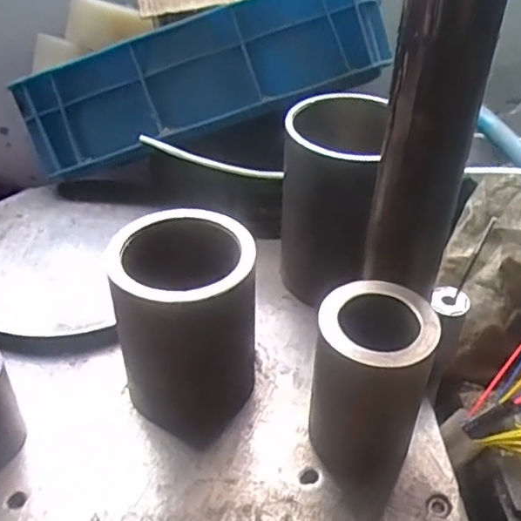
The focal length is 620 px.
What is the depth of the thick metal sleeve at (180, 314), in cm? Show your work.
Edge pixels: (195, 209), (195, 448)
Physical size ~ 19.6 cm
Apparent size = 448 - 209 = 239 px
Depth = focal length * physical size / apparent size = 620 * 19.6 / 239 = 50.8 cm
